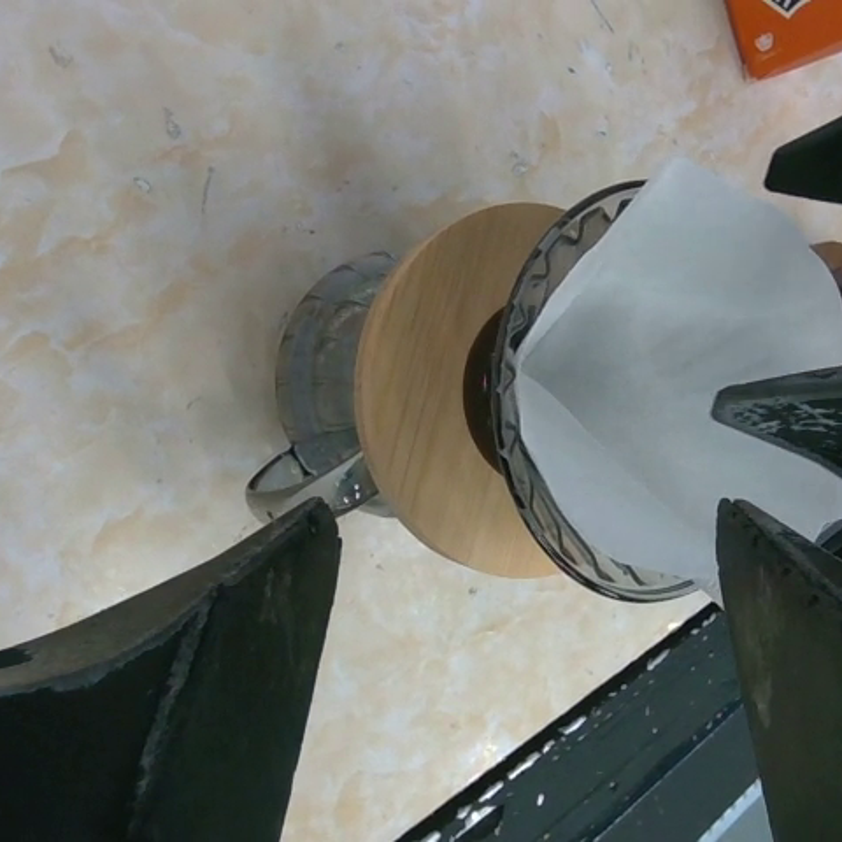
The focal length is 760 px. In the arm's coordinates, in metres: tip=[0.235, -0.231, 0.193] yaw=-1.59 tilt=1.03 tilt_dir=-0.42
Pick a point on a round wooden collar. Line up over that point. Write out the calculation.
Round wooden collar: at (444, 297)
Spot straight below the gripper: (375, 497)
Error right in the image ≈ 0.019 m
Error up in the image ≈ 0.058 m
Image right, in the arm's axes = (cos(yaw), sin(yaw)) = (cos(-1.59), sin(-1.59)) = (-0.019, -1.000)
Image up, in the arm's axes = (-sin(yaw), cos(yaw)) = (1.000, -0.019)
Move = error right × image right + error up × image up = 0.019 × (-0.019, -1.000) + 0.058 × (1.000, -0.019) = (0.058, -0.020) m
Goal = tip + move = (0.235, -0.231) + (0.058, -0.020) = (0.293, -0.251) m
Distance to move = √(0.058² + (-0.020)²) = 0.061 m
Lined up to begin with (within 0.02 m)? 0.061 ≥ 0.02, so no
